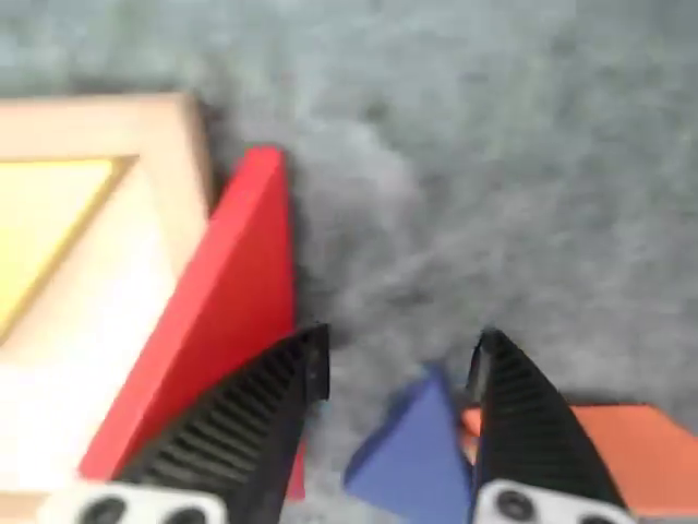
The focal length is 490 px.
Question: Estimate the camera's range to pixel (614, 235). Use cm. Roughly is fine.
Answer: 10 centimeters

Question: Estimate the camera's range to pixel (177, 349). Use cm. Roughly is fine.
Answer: 8 centimeters

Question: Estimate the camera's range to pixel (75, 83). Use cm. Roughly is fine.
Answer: 10 centimeters

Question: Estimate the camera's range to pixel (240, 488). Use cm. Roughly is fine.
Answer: 8 centimeters

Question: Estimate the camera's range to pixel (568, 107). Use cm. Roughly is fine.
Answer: 9 centimeters

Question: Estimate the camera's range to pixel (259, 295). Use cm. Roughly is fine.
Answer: 10 centimeters

